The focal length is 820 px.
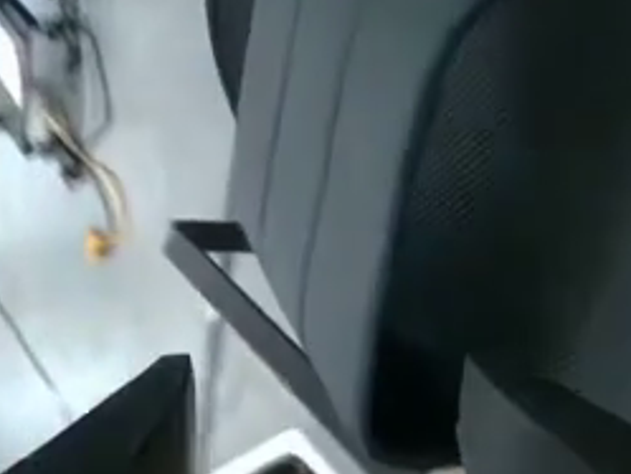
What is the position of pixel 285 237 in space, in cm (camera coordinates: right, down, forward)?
(-0.6, 0.0, 15.3)

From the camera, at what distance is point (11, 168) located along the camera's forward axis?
382.0cm

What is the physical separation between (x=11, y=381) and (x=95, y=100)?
2159 millimetres

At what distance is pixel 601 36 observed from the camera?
12.0 centimetres

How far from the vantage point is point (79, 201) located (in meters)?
3.20

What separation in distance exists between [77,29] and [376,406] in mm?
3047

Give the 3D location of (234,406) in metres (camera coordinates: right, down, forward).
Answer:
(-0.254, 0.522, 2.504)

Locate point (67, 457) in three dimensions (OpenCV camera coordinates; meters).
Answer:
(-0.022, 0.020, 0.072)

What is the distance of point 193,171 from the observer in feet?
7.99

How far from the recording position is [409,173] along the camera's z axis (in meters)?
0.12

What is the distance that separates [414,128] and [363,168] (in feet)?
0.04

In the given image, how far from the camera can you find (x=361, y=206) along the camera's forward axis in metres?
0.13

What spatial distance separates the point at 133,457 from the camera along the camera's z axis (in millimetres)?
72

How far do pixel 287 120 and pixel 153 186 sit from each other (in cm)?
257.3

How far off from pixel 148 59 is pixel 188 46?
27.3cm

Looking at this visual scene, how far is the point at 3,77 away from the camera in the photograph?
10.682 ft

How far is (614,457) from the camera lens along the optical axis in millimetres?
74
